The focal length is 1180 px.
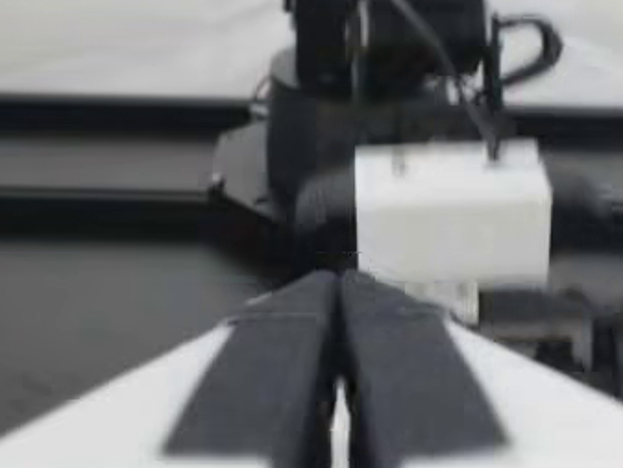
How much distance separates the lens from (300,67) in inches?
27.55

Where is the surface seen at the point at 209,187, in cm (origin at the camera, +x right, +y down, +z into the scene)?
(-6.3, -2.9, 73.9)

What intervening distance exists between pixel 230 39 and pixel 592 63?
0.278 m

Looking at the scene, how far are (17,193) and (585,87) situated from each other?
1.432 ft

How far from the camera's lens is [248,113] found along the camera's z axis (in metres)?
0.869

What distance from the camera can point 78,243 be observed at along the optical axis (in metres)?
0.722

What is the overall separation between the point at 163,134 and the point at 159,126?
12 mm

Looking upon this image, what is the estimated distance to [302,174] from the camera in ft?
2.369

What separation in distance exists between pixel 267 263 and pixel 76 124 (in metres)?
0.235

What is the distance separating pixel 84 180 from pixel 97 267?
0.335ft

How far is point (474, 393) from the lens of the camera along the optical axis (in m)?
0.080

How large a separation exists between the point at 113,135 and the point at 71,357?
26.3 cm

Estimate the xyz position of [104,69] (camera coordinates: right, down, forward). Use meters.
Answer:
(-0.159, -0.127, 0.918)

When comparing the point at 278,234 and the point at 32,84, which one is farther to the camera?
the point at 32,84

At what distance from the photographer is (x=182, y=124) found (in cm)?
85.9

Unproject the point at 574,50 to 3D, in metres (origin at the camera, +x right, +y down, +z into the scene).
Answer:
(0.201, -0.140, 0.898)

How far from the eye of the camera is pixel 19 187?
2.463 feet

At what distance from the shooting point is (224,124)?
0.864m

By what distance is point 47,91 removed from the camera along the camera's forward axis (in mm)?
919

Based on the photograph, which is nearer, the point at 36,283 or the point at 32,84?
the point at 36,283
